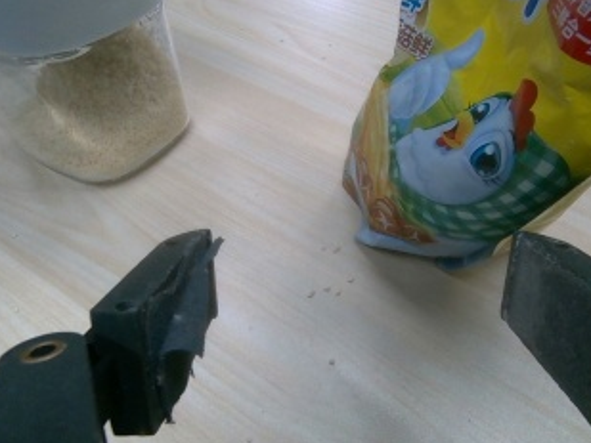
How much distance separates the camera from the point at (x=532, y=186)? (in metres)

About 0.10 meters.

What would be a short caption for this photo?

Gripper facing a bag and jar

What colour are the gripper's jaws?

Black or dark grey

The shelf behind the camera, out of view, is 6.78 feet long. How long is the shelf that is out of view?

The shelf is 6.78 feet long.

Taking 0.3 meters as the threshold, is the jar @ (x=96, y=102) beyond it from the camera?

No.

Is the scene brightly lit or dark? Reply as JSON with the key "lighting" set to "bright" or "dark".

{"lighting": "bright"}

